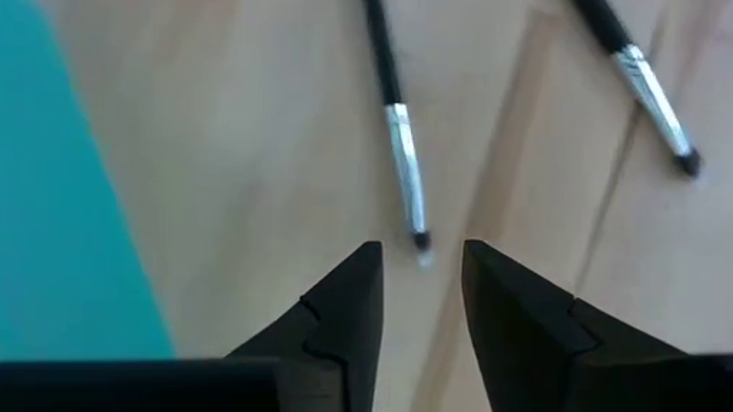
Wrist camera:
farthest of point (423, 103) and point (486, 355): point (423, 103)
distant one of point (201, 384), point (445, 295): point (445, 295)
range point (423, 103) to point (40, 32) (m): 0.114
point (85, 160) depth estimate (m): 0.143
